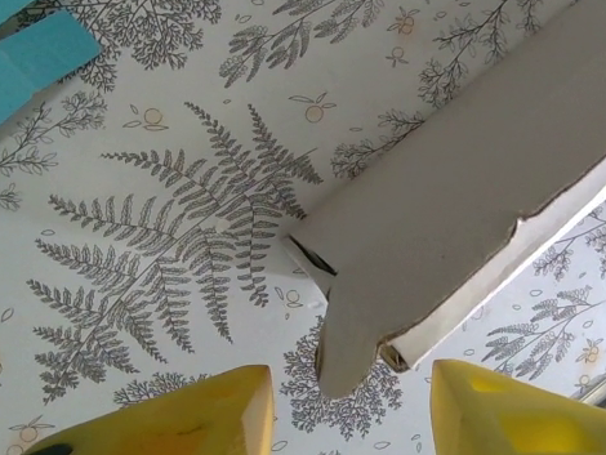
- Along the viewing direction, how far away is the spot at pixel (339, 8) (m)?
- Maybe 0.24m.
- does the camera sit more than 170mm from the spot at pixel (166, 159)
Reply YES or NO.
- YES
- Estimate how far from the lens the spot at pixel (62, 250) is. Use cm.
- 23cm, roughly.
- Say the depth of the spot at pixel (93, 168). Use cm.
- It's about 23cm away.
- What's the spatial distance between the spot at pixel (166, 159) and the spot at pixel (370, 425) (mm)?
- approx 163mm
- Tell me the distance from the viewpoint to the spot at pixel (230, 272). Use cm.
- Looks like 24cm.
